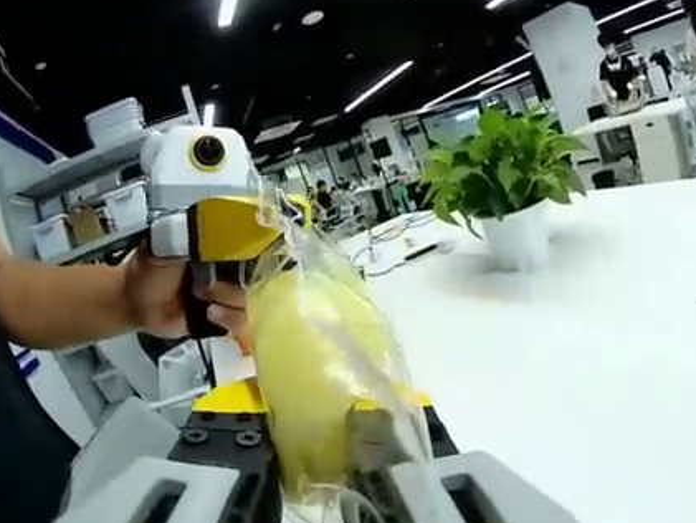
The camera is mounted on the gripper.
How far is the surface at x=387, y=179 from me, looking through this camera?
That's 5.20 metres.

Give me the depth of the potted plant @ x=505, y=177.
The depth is 0.53 metres.

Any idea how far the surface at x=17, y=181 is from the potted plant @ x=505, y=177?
It comes to 3.06 metres.

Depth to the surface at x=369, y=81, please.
Roughly 4.90 metres.

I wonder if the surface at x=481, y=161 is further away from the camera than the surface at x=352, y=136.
No.

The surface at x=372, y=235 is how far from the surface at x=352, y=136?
About 4.57 metres.

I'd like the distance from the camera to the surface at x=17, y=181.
Looks like 1.71 metres.

